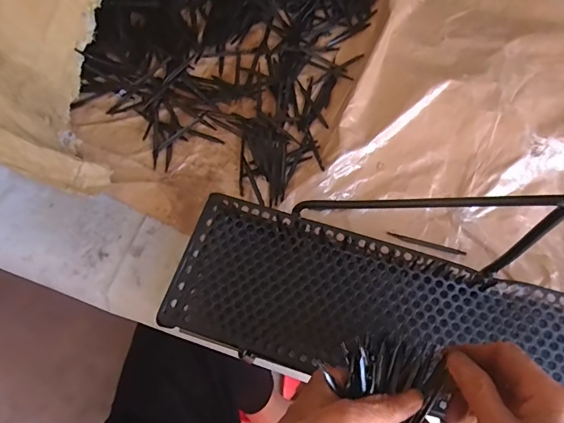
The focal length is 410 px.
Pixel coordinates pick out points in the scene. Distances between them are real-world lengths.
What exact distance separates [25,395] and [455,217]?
1077 mm

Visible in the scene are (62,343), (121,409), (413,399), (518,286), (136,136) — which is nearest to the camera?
(413,399)

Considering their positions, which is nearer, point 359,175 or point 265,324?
point 265,324

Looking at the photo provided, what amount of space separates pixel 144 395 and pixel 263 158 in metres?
0.333

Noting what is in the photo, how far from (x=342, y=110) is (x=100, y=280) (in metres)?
0.376

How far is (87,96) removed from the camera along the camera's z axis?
610 mm

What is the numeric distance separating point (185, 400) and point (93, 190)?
0.285 m

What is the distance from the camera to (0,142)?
0.494m

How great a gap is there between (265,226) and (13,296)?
0.907m

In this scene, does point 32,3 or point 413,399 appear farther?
point 32,3

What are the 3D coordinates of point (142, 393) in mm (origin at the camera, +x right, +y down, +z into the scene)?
(-170, 224, 511)

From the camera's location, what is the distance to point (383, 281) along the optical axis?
1.308 ft

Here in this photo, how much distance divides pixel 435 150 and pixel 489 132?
0.239ft

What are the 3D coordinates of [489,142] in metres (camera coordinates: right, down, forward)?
(0.272, -0.091, 0.515)

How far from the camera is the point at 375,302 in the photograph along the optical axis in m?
0.392

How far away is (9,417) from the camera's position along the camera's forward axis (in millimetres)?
1014

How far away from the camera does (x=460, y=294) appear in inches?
15.39

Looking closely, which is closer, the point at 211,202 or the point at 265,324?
the point at 265,324

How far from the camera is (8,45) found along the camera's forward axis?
1.776 ft

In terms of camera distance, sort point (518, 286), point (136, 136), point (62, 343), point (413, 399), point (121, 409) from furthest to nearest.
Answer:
point (62, 343)
point (136, 136)
point (121, 409)
point (518, 286)
point (413, 399)

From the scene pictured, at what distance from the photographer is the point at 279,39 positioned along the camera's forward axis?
2.085 feet

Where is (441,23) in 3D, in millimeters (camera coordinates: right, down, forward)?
(246, -288, 609)

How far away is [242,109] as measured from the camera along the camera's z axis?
589mm
